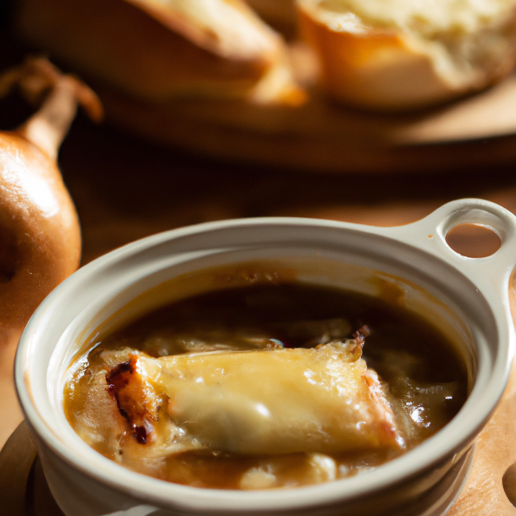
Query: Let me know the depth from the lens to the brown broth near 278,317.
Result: Around 0.231 metres.
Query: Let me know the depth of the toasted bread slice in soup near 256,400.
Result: Around 0.192 metres.
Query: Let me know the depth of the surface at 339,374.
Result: Around 0.198 metres.
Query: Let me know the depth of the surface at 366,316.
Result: Around 0.228 metres.
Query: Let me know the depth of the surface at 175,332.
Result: Around 0.225 metres.
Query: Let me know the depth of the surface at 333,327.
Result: Around 0.225 metres.
